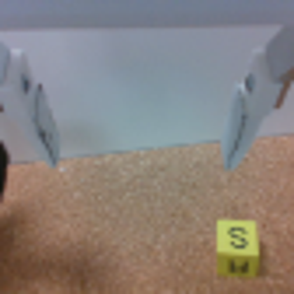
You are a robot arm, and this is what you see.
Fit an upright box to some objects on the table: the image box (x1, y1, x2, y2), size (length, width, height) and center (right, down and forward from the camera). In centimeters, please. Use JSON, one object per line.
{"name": "yellow letter cube", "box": [217, 220, 259, 276], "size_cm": [3.6, 3.4, 3.5], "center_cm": [7.9, 9.1, 32.5]}

